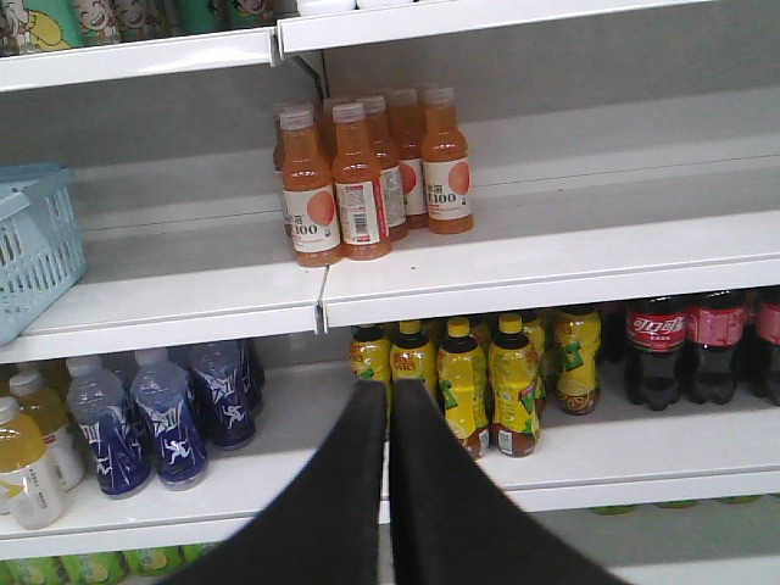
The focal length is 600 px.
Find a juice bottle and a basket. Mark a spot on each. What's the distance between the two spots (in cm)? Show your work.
Juice bottle: pixel (445, 149), depth ≈ 81.4 cm
Basket: pixel (42, 252), depth ≈ 74.6 cm
Gap in the image plane ≈ 52.1 cm
Depth gap = 81.4 - 74.6 = 6.8 cm
Distance = √(gap in the image plane² + depth gap²) = √(52.1² + 6.8²) = 52.5 cm
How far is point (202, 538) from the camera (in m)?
0.814
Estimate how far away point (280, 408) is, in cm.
102.5
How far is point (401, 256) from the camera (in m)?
0.797
